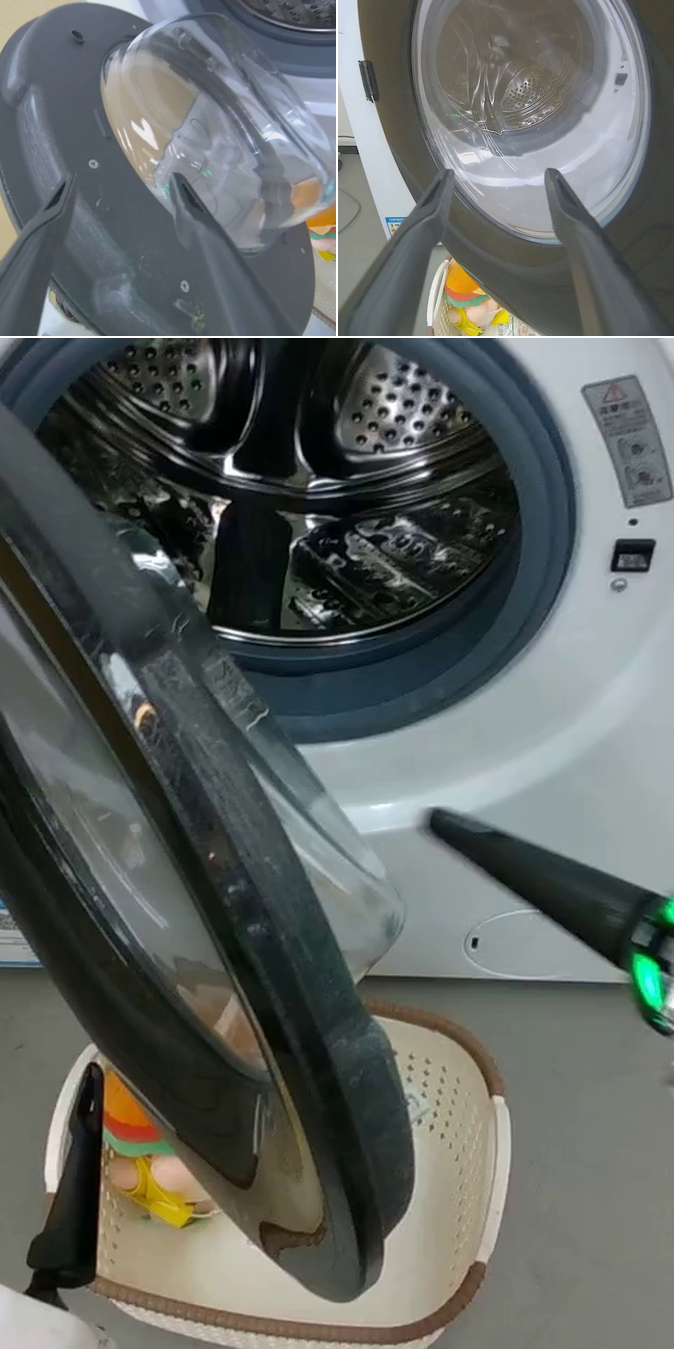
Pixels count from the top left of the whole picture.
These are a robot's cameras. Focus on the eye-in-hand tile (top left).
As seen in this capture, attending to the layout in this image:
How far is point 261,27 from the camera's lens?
1.371 ft

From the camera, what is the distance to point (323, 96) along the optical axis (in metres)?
0.42

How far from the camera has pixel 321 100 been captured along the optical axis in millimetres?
423

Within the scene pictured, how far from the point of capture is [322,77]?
0.40 metres

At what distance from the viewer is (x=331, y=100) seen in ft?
1.35

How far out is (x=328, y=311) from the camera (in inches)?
20.64

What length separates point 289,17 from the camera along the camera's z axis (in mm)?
387

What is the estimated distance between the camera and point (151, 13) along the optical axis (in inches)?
16.16

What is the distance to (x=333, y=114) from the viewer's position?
41.9 centimetres

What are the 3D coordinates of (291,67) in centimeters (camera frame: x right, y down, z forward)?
(19.8, -16.5, 42.1)
